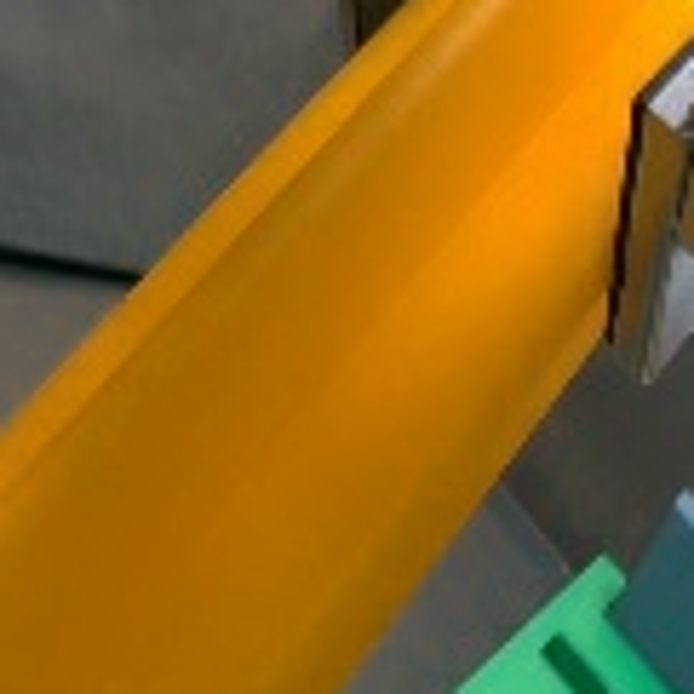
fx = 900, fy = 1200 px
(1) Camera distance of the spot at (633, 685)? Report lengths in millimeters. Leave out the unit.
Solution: 355
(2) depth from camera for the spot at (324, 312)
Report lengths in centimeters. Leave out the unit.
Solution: 10.8
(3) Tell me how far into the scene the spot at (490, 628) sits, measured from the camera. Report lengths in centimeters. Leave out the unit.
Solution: 43.4
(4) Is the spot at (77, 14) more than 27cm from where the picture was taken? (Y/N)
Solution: Y
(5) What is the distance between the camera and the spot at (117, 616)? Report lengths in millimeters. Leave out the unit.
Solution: 104
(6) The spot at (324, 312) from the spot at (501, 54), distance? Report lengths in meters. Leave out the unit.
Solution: 0.035
